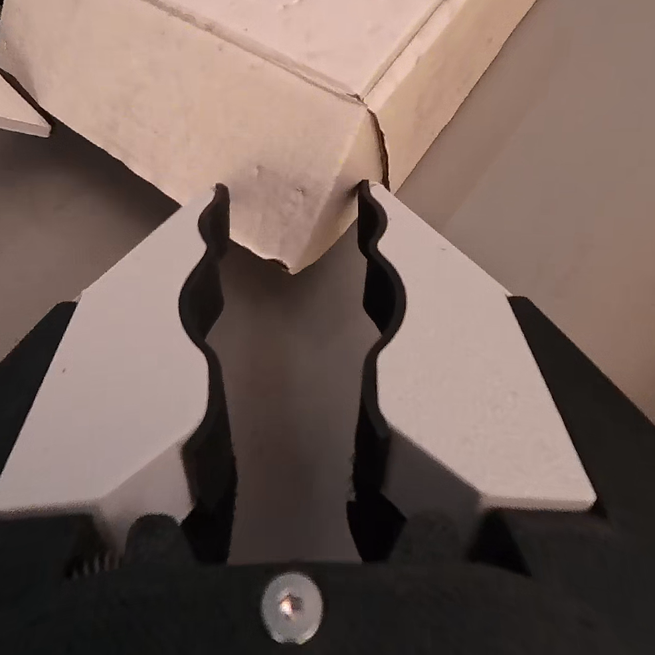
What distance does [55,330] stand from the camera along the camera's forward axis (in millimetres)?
87

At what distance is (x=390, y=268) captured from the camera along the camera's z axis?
101 millimetres

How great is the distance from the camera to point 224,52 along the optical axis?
13.7cm

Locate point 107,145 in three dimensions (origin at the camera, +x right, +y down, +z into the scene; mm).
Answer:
(-74, -62, 166)

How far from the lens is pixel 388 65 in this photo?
129mm

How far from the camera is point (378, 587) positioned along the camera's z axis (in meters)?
0.057

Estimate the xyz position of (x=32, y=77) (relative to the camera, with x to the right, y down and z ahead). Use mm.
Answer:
(-107, -92, 175)

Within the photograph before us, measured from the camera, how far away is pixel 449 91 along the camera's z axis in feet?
0.525

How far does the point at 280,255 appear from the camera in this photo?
0.149 m

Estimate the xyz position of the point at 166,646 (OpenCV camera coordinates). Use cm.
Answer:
(-1.5, 2.7, 5.3)

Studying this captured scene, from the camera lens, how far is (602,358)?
0.159 m

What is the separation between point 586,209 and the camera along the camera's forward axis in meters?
0.168
